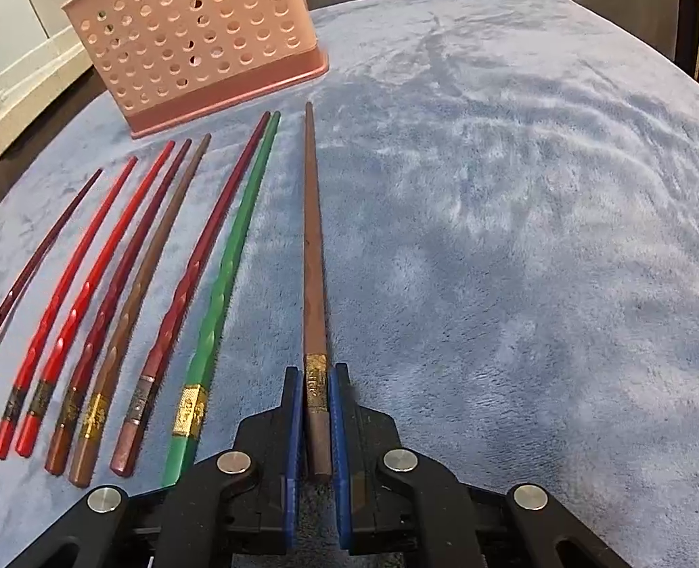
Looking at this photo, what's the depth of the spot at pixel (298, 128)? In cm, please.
It's roughly 24.6 cm from the lens.
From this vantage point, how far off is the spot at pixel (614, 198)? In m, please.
I'd estimate 0.152 m.
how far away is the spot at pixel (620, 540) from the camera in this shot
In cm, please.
Roughly 7.9 cm from the viewpoint.
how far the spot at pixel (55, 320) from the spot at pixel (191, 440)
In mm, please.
It comes to 132 mm.
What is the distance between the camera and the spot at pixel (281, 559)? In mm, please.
99 mm or so.
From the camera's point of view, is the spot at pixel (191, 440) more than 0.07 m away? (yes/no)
Yes.
